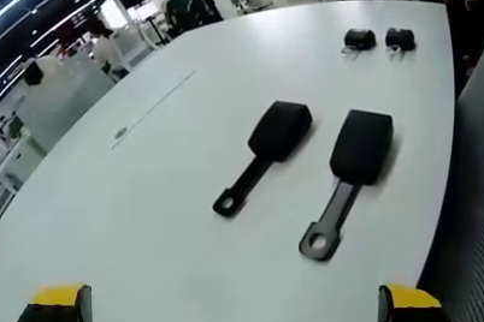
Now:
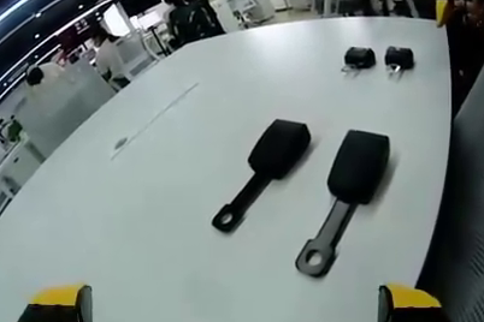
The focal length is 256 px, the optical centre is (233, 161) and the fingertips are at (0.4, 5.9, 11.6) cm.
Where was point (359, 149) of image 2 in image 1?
[361, 129]
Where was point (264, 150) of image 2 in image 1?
[264, 133]
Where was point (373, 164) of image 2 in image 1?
[377, 144]
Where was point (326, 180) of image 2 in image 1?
[329, 162]
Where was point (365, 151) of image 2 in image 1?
[368, 131]
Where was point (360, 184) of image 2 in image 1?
[364, 165]
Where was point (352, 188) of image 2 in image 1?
[355, 168]
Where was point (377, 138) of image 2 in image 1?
[380, 118]
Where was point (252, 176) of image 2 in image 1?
[253, 159]
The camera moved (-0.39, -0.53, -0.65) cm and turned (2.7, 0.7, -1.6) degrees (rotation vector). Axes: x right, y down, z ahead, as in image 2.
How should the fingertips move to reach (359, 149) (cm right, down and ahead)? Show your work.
Same point in image 1: (361, 129)
Lens distortion: too large to triangulate
Depth ≈ 23.3 cm
Right of the camera ≈ 12.6 cm
Down from the camera ≈ -1.2 cm
From the fingertips = (right, down, depth) − fingertips = (12.6, -1.2, 23.3) − (0.4, 5.9, 11.6) = (12.2, -7.1, 11.7) cm
Would closing now pinch that exact spot? no
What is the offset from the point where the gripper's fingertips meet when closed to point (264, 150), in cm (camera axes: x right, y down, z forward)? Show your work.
Same point in image 1: (264, 133)
Lens distortion: small
Without the rotation = (264, 133) rotated by (-2.7, -0.7, 1.6) degrees = (261, 146)
Parallax in y = 146 − 150 = -4 px, too small to triangulate
Depth ≈ 29.7 cm
Right of the camera = (x − centre x) × depth / focal length = (264 − 233) × 29.7 / 256 = 3.6 cm
Down from the camera = (y − centre y) × depth / focal length = (150 − 161) × 29.7 / 256 = -1.3 cm
From the fingertips = (right, down, depth) − fingertips = (3.6, -1.3, 29.7) − (0.4, 5.9, 11.6) = (3.2, -7.2, 18.1) cm
Would closing now pinch that exact spot? no
